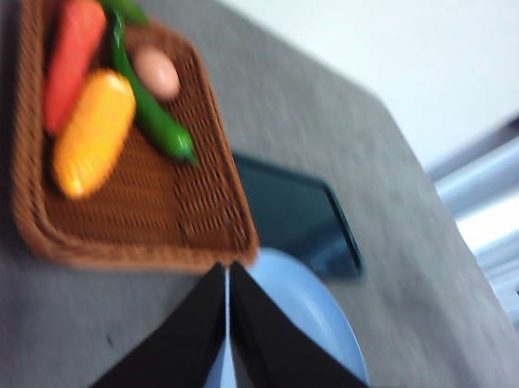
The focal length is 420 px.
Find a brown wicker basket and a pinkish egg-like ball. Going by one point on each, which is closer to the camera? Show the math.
Brown wicker basket: at (202, 227), depth: about 38.4 cm
Pinkish egg-like ball: at (157, 73), depth: about 44.8 cm
Depths: 38.4 < 44.8
Answer: brown wicker basket
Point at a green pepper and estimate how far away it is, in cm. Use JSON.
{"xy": [152, 114], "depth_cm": 41.7}
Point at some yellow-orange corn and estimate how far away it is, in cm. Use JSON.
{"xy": [93, 134], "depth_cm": 32.2}
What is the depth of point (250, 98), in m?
0.669
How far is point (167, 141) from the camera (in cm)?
40.9
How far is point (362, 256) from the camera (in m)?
0.623
